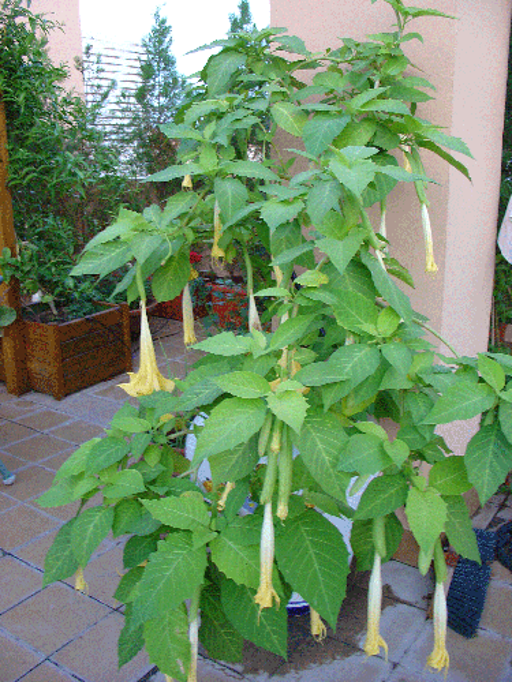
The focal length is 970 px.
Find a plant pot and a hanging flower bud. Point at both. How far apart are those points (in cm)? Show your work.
Plant pot: at (230, 306), depth ~ 415.1 cm
Hanging flower bud: at (266, 562), depth ~ 172.7 cm
Difference in the image plane ~ 56.2 cm
Depth difference = 415.1 - 172.7 = 242.4 cm
Total distance = sqrt(difference in the image plane**2 + depth difference**2) = sqrt(56.2**2 + 242.4**2) = 248.8 cm
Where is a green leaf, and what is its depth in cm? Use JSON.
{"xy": [314, 562], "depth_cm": 184.0}
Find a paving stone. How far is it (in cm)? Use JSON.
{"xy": [44, 419], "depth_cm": 465.3}
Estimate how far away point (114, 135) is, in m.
6.49
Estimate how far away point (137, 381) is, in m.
2.10
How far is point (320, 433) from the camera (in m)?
1.76
